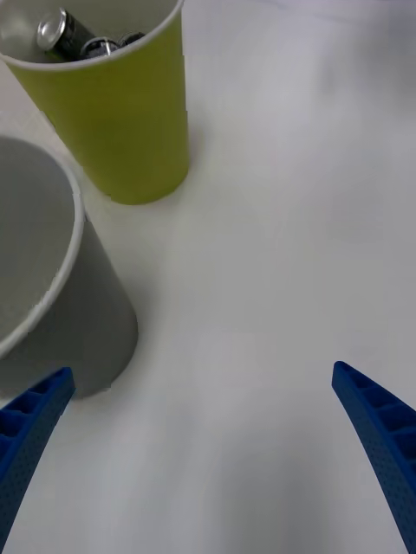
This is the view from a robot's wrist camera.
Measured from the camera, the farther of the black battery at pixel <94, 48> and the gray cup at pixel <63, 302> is the black battery.
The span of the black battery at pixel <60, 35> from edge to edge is two inches.
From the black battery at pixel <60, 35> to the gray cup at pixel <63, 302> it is fourteen inches.
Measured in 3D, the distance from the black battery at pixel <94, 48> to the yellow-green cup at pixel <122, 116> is four inches.
